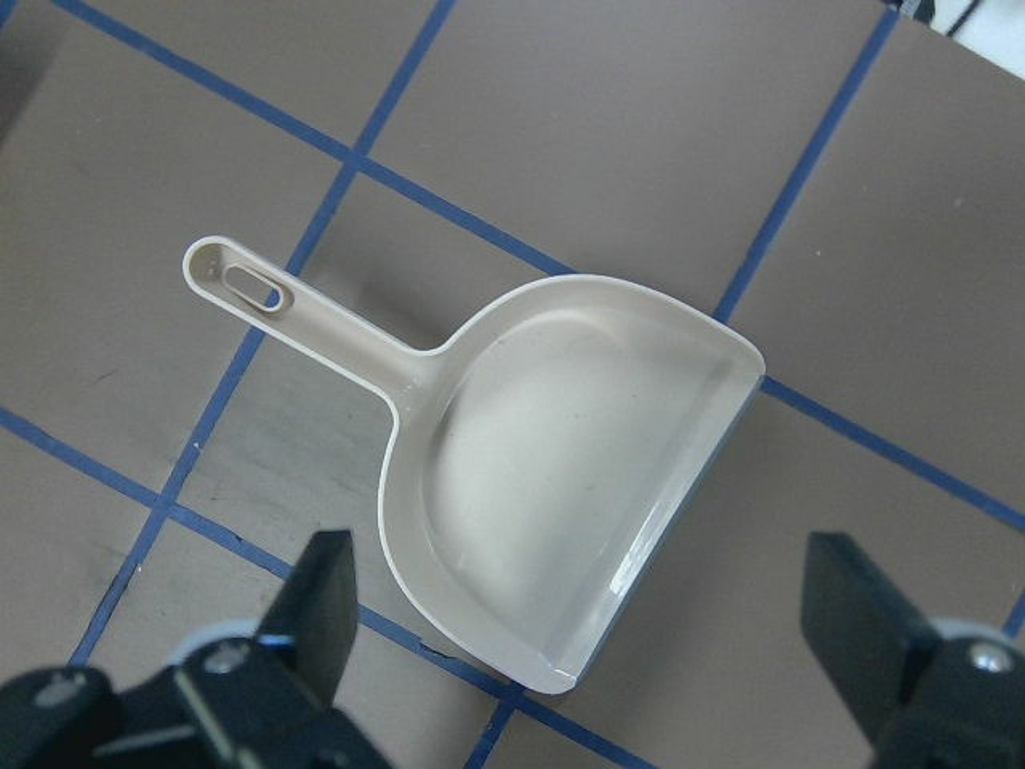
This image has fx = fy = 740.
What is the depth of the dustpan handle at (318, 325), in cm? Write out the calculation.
Real span ≈ 15.8 cm
Opposite edges: (188, 251), (422, 385)
Span in pixels = √((422 − 188)² + (385 − 251)²) = 270 px
Depth = focal length × real span / span in pixels = 740 × 15.8 / 270 = 43.3 cm
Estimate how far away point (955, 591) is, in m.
0.437
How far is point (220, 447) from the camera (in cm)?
44.0
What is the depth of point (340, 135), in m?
0.457
